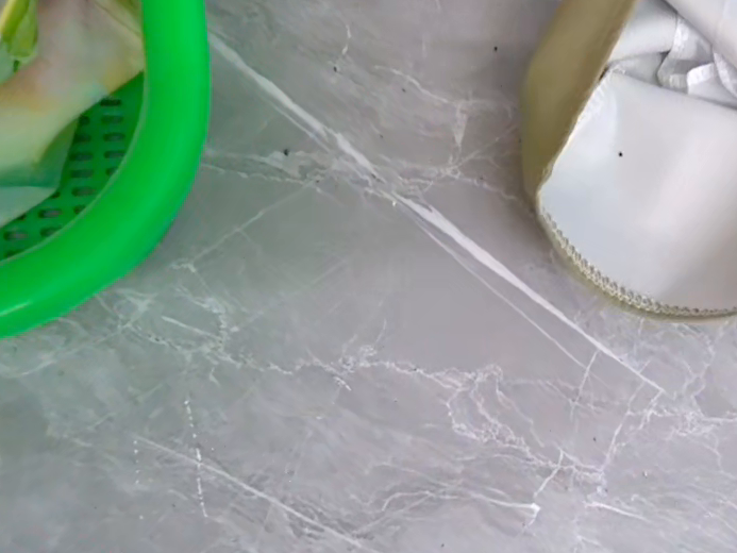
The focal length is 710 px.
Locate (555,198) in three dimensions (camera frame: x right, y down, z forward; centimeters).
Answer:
(7.2, -2.8, 26.6)

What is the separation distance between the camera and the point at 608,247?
265 millimetres

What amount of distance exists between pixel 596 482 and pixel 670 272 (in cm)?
8.5

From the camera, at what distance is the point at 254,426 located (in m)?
0.287

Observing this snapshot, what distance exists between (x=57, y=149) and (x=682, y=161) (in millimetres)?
233

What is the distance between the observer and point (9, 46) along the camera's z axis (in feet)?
0.823

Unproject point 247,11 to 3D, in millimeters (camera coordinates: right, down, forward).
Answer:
(-45, -104, 331)

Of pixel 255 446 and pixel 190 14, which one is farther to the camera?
pixel 255 446

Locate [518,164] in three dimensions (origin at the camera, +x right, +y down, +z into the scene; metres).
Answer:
(0.066, -0.046, 0.308)

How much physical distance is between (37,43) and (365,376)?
5.94 inches

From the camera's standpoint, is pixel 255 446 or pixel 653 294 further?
pixel 255 446

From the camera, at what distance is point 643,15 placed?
0.284 metres

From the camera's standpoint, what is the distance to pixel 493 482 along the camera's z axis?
276 mm

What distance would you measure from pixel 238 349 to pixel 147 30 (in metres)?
0.116

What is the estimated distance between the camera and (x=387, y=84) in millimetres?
319

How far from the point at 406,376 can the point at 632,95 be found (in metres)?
0.145

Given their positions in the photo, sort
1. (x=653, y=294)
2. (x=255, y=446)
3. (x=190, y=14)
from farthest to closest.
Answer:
(x=255, y=446) → (x=653, y=294) → (x=190, y=14)

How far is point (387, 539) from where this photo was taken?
0.898ft

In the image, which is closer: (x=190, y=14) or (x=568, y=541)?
(x=190, y=14)

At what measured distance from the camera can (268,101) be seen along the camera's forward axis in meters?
0.320

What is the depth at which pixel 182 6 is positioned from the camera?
0.723 ft

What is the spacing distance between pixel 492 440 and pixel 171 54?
165mm

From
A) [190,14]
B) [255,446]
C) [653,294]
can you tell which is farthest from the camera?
[255,446]
